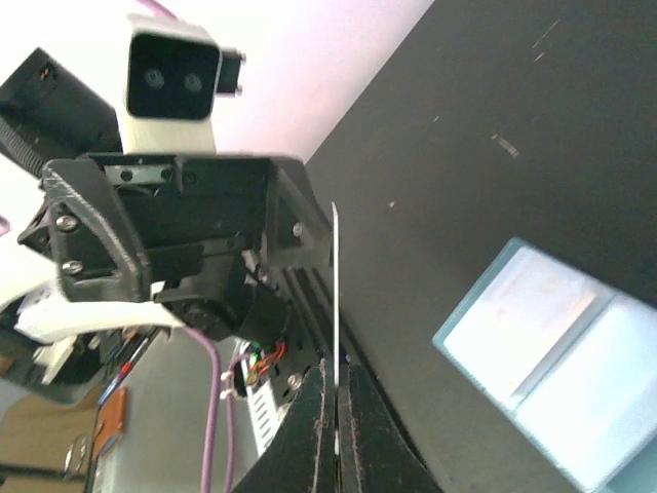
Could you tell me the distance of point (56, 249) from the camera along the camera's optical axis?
0.174m

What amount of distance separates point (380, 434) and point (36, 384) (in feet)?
5.199

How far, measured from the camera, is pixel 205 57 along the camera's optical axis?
0.623 ft

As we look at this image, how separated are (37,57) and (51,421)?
3.150m

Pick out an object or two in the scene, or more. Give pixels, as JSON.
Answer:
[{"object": "teal card", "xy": [336, 278]}]

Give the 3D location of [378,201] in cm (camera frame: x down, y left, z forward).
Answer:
(-5.4, -6.3, 47.0)

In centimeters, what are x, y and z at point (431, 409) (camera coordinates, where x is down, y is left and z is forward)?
(12.1, -8.1, 30.1)

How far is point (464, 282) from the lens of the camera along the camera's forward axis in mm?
331

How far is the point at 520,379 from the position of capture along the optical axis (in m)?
0.251

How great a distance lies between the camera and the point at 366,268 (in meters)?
0.429

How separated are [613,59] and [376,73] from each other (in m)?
0.364

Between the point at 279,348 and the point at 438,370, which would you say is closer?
the point at 438,370

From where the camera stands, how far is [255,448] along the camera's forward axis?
42.6 centimetres

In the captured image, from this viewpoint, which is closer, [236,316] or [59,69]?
[59,69]

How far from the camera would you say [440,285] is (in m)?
0.348

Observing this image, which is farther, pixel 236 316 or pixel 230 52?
pixel 236 316

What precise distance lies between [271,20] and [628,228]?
0.553m

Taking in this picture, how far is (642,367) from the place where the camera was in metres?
0.206
